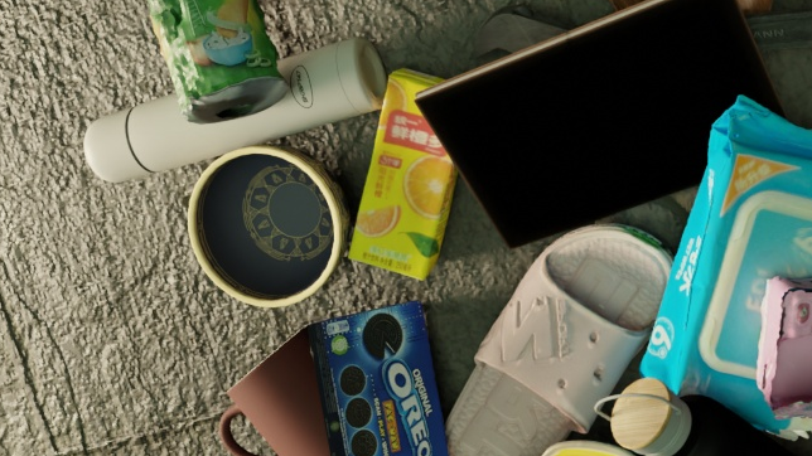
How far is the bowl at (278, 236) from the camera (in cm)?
81.5
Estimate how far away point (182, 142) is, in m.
0.791
